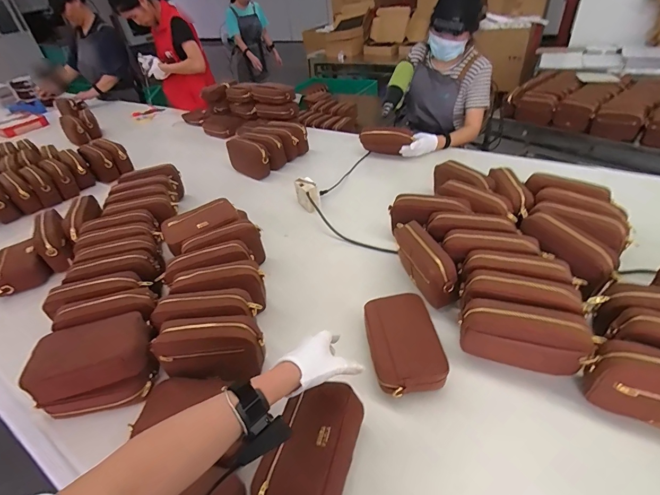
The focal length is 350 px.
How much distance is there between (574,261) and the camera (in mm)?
693

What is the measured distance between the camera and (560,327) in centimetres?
55.7

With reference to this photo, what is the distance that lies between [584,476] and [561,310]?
0.24 m

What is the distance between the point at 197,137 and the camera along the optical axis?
1641mm

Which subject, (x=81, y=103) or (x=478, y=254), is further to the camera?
(x=81, y=103)

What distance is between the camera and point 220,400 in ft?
1.37

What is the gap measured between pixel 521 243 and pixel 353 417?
47.3 centimetres

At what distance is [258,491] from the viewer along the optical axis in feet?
1.58

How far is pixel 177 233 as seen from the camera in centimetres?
88.8

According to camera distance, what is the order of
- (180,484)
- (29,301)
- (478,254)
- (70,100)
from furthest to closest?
(70,100) > (29,301) > (478,254) > (180,484)

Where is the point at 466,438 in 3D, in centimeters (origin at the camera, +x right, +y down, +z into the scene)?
(23.8, 33.3, 61.6)

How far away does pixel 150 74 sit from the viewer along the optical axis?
194.1 cm

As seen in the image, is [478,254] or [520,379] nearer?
[520,379]

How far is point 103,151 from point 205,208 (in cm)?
69.1

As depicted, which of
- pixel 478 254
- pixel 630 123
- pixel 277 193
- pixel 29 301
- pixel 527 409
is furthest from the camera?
pixel 630 123

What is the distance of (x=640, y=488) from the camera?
18.65 inches

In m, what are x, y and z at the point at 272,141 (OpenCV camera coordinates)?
(-0.206, -0.382, 1.273)

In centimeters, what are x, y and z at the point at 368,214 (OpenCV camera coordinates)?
(12.0, -10.2, 109.4)

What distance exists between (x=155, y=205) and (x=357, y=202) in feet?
1.95

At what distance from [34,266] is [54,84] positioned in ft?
5.91

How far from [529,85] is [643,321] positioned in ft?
6.12

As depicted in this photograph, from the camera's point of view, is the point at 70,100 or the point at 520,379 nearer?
the point at 520,379

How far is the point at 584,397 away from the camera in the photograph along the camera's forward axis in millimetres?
571
